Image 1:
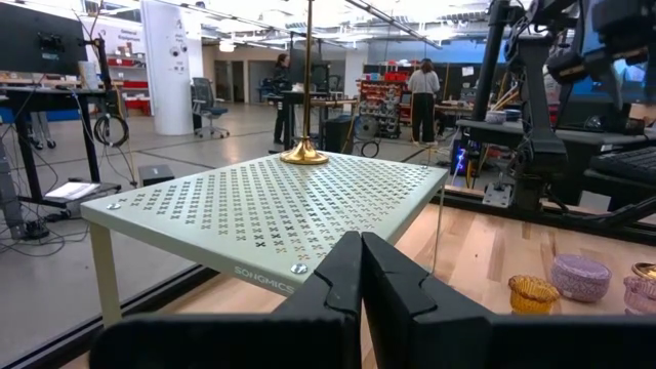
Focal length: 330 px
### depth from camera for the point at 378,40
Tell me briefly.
The point at 378,40 is at a depth of 14 ft.

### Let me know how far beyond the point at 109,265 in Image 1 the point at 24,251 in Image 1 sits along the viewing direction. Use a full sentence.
How much farther the point at 24,251 in Image 1 is than the point at 109,265 in Image 1 from the camera: 5 ft.

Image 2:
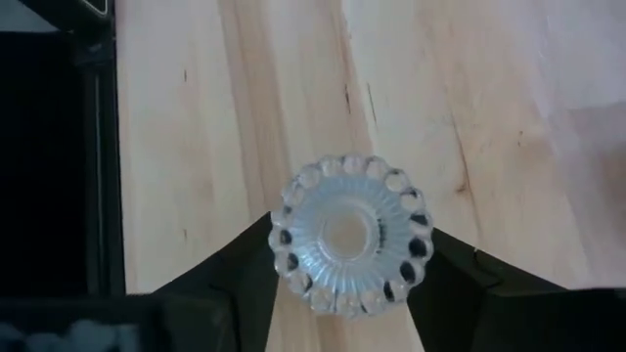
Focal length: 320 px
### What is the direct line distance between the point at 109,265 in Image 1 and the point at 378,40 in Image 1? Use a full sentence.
Between the point at 109,265 in Image 1 and the point at 378,40 in Image 1, the distance is 15 ft.

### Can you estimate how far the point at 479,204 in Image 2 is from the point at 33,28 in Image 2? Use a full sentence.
Taking depth into account, the point at 33,28 in Image 2 and the point at 479,204 in Image 2 are 1 ft apart.

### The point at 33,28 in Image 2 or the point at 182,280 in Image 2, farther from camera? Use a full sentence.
Between the point at 33,28 in Image 2 and the point at 182,280 in Image 2, the greater distance from the camera belongs to the point at 33,28 in Image 2.

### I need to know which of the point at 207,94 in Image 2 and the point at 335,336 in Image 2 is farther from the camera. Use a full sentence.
Looking at the point at 207,94 in Image 2 and the point at 335,336 in Image 2, the one further back is the point at 207,94 in Image 2.

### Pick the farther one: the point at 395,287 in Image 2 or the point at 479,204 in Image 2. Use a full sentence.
Looking at the point at 395,287 in Image 2 and the point at 479,204 in Image 2, the one further back is the point at 479,204 in Image 2.

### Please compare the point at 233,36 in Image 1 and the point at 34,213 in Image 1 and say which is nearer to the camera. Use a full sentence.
Comparing how far the point at 233,36 in Image 1 and the point at 34,213 in Image 1 are from the camera, the nearer is the point at 34,213 in Image 1.

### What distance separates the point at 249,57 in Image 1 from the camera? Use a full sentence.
The range from the camera to the point at 249,57 in Image 1 is 15 ft.

